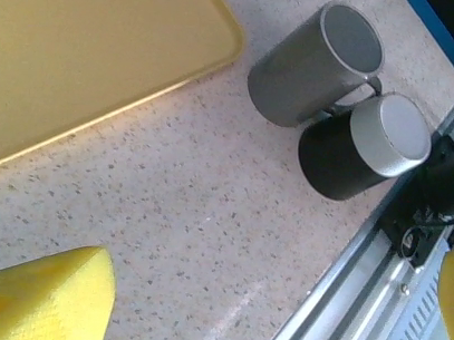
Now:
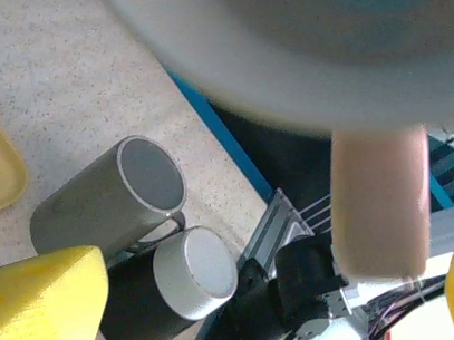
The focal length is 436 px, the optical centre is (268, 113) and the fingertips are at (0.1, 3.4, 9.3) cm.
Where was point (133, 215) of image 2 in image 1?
[334, 76]
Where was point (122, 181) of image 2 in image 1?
[324, 42]
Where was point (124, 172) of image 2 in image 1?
[327, 34]
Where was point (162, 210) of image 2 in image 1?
[360, 72]
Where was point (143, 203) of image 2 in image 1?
[343, 64]
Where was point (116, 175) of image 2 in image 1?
[319, 37]
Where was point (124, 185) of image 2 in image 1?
[326, 47]
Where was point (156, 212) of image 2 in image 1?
[355, 74]
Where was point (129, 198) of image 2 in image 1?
[331, 59]
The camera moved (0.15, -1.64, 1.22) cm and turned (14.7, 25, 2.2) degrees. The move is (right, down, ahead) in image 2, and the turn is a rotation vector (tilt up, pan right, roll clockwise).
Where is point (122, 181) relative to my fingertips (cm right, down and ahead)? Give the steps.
Same point in image 1: (324, 42)
Lens distortion: small
Without the rotation = (324, 42) rotated by (-14.7, -25, -2.2) degrees = (128, 157)
Shift in y = 157 - 181 = -24 px
Pixels from centre = 157 - 113 = 44 px
Depth = (focal length × move down - pixels from centre × move ahead) / shift = (436 × (-1.64) - 44 × 1.22) / (-24) = (-715.04 - 53.68) / (-24) = -768.72 / (-24) = 32.0 cm
Right of the camera = (x - centre x) × depth / focal length = (122 - 268) × 32.0 / 436 = -10.7 cm
Down from the camera = (y - centre y) × depth / focal length = (181 - 113) × 32.0 / 436 = 5.0 cm
Offset = (right, down, depth) - fingertips = (-10.7, 5.0, 32.0) - (0.1, 3.4, 9.3) = (-10.8, 1.6, 22.7) cm
If I closed now, would that point be between the fingertips? no
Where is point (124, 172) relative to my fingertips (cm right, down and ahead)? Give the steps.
Same point in image 1: (327, 34)
Lens distortion: small
Without the rotation = (327, 34) rotated by (-14.7, -25, -2.2) degrees = (131, 149)
Shift in y = 149 - 172 = -23 px
Pixels from centre = 149 - 113 = 36 px
Depth = (focal length × move down - pixels from centre × move ahead) / shift = (436 × (-1.64) - 36 × 1.22) / (-23) = (-715.04 - 43.92) / (-23) = -758.96 / (-23) = 33.0 cm
Right of the camera = (x - centre x) × depth / focal length = (124 - 268) × 33.0 / 436 = -10.9 cm
Down from the camera = (y - centre y) × depth / focal length = (172 - 113) × 33.0 / 436 = 4.5 cm
Offset = (right, down, depth) - fingertips = (-10.9, 4.5, 33.0) - (0.1, 3.4, 9.3) = (-11.0, 1.1, 23.7) cm
If I closed now, would that point be between the fingertips? no
